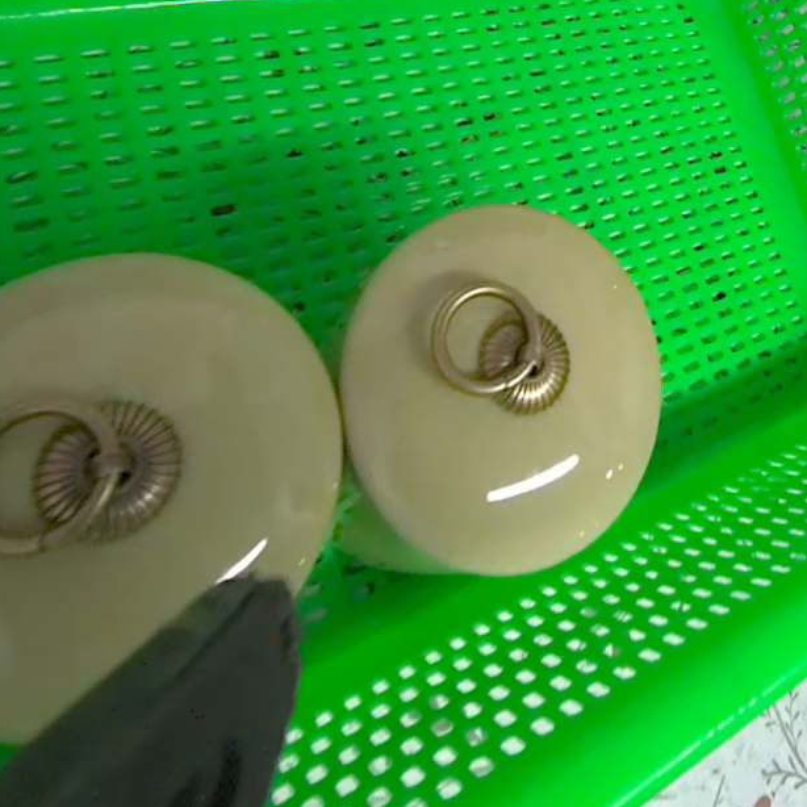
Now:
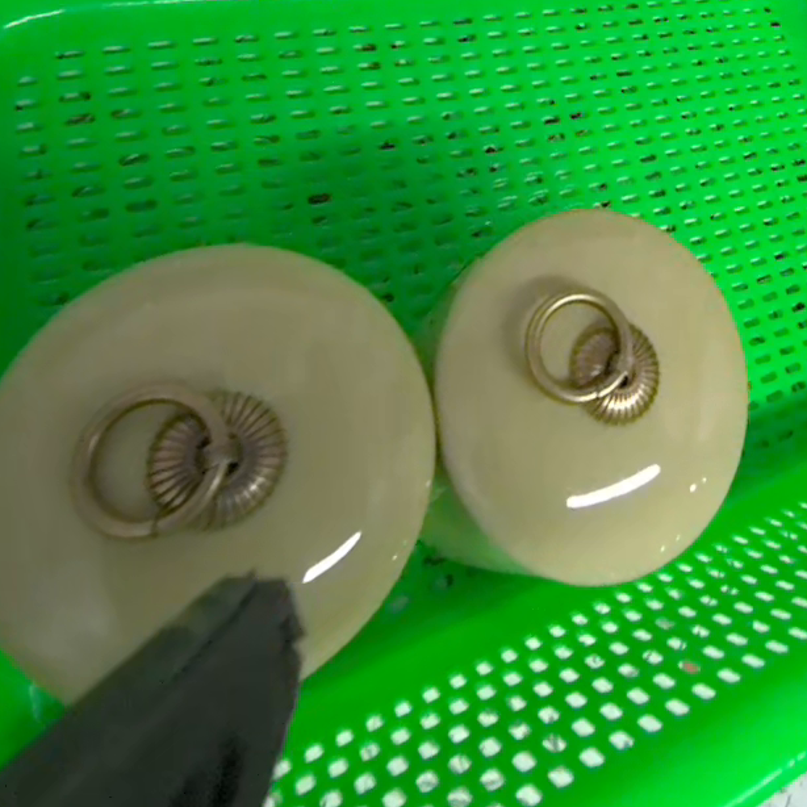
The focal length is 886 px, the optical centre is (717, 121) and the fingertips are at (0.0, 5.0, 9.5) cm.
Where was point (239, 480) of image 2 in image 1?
[132, 489]
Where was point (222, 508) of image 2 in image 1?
[114, 519]
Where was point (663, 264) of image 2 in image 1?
[574, 256]
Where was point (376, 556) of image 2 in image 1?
[283, 561]
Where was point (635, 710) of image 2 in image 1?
[557, 696]
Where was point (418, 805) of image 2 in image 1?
out of view
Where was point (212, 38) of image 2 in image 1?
[104, 50]
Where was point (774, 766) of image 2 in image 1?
[693, 740]
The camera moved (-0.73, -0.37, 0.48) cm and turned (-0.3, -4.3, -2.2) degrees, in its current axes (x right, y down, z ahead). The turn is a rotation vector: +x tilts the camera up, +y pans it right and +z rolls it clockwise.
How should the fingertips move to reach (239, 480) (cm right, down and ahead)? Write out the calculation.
In image 1: (132, 489)
Lens distortion: small
Corrected for the turn = (132, 489) rotated by (0.3, 4.3, 2.2) degrees = (211, 447)
Shift in y = 447 - 480 = -33 px
Pixels from centre = 447 - 121 = 326 px
Depth = (focal length * move down - pixels from centre * move ahead) / shift = (886 * (-0.37) - 326 * 0.48) / (-33) = (-327.82 - 156.48) / (-33) = -484.3 / (-33) = 14.7 cm
Right of the camera: about -7.9 cm
Down from the camera: about 5.6 cm
From the fingertips = (right, down, depth) - fingertips = (-7.9, 5.6, 14.7) - (0.0, 5.0, 9.5) = (-7.9, 0.6, 5.2) cm
If I closed now, would that point be between the fingertips? no
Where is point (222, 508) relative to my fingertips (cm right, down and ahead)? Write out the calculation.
In image 1: (114, 519)
Lens distortion: small
Corrected for the turn = (114, 519) rotated by (0.3, 4.3, 2.2) degrees = (194, 474)
Shift in y = 474 - 508 = -34 px
Pixels from centre = 474 - 121 = 353 px
Depth = (focal length * move down - pixels from centre * move ahead) / shift = (886 * (-0.37) - 353 * 0.48) / (-34) = (-327.82 - 169.44) / (-34) = -497.26 / (-34) = 14.6 cm
Right of the camera: about -8.1 cm
Down from the camera: about 6.0 cm
From the fingertips = (right, down, depth) - fingertips = (-8.1, 6.0, 14.6) - (0.0, 5.0, 9.5) = (-8.1, 1.0, 5.1) cm
If I closed now, would that point be between the fingertips? no
